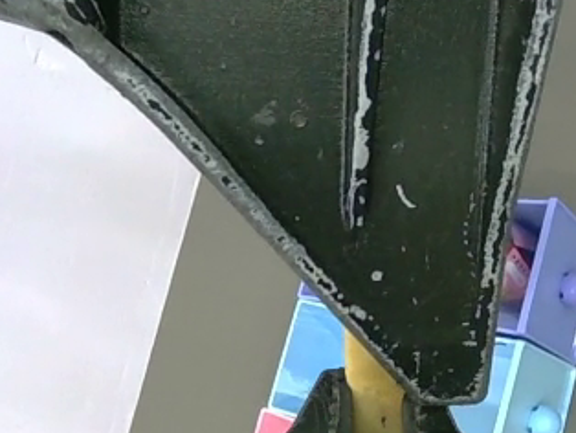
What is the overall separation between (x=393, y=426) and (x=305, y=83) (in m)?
0.059

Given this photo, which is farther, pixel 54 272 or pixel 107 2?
pixel 54 272

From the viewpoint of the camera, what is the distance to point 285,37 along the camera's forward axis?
99 mm

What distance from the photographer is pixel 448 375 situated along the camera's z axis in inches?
4.24

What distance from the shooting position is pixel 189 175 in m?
0.712

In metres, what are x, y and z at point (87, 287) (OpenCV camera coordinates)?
(-0.173, 0.063, 0.646)

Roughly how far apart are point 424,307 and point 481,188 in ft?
0.064

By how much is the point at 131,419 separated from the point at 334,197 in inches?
24.53

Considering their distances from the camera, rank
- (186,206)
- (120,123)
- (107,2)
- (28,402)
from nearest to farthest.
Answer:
(107,2), (28,402), (120,123), (186,206)

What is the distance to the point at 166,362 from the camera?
66.4 cm

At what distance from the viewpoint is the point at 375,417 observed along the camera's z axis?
4.71 inches

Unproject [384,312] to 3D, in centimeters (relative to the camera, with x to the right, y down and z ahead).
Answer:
(1.4, 1.4, 10.6)

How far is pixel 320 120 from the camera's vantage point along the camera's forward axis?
0.101 metres

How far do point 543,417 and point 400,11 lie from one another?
0.315 m

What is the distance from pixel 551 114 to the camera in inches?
18.34

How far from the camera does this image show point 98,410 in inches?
25.79

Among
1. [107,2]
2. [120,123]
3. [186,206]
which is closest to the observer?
[107,2]

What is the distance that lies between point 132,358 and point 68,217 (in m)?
0.143

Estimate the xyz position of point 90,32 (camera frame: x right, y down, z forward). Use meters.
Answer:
(-0.023, -0.022, 0.091)

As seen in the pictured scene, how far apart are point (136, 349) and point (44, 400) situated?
0.093m

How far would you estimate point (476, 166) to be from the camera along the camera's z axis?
10.3 cm

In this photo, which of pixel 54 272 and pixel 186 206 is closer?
pixel 54 272

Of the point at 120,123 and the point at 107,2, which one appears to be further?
the point at 120,123
